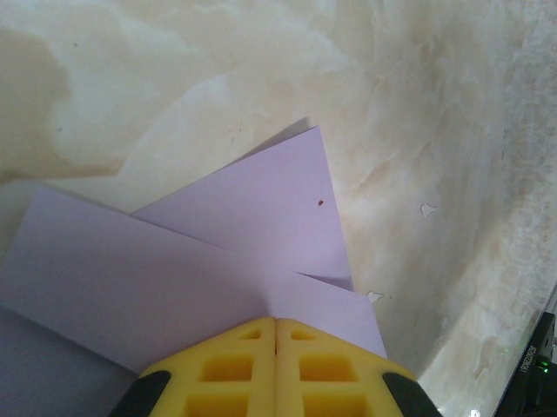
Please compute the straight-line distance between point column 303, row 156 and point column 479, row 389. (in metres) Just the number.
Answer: 0.256
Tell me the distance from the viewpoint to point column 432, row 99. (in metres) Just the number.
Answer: 0.148
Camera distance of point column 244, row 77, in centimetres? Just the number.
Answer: 8.1
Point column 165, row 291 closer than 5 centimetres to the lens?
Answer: No.
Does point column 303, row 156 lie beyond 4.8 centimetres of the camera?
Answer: Yes.
